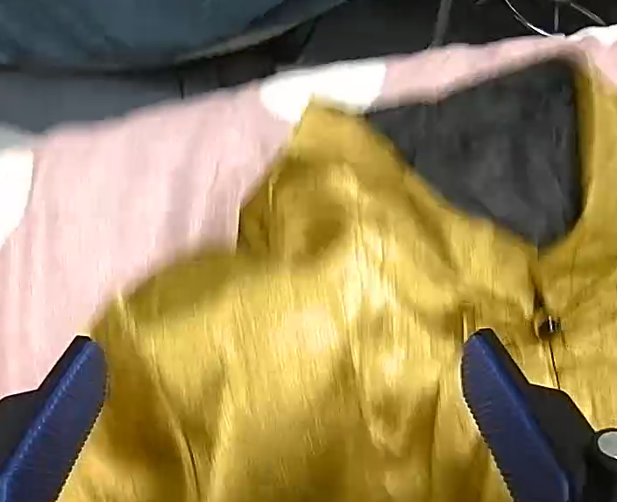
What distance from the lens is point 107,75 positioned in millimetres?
1053

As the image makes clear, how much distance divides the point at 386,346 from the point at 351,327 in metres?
0.012

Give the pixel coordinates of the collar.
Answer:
(507,163)

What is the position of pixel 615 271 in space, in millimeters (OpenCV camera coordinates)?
(119, 11, 187)

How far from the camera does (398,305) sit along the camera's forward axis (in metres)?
0.169

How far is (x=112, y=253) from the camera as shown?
0.229 m

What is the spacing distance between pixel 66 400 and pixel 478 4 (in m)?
1.038

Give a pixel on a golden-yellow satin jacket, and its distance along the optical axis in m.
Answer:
(375, 391), 0.166 m

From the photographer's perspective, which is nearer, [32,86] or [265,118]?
[265,118]

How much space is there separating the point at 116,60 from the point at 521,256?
2.992 feet

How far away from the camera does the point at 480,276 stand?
181 millimetres

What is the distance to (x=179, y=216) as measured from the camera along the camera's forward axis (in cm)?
23.3

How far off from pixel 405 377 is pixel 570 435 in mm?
92

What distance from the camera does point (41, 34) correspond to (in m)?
0.852

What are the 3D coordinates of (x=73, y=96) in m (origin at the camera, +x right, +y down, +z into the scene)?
(-0.506, -0.323, 1.053)

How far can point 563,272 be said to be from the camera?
186 mm

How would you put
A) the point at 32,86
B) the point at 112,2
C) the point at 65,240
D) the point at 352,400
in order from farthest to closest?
the point at 32,86 > the point at 112,2 > the point at 65,240 > the point at 352,400

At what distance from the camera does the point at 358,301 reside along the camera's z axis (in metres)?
0.169

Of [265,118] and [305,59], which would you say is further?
[305,59]
